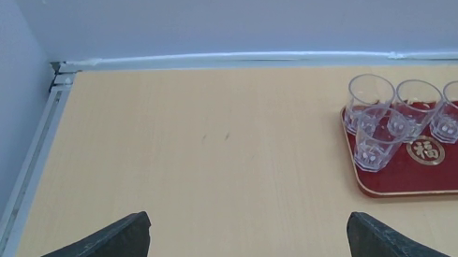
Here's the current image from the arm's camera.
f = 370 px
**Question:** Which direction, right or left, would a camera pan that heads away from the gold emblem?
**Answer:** Left.

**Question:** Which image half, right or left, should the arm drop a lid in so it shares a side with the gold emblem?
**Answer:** Right.

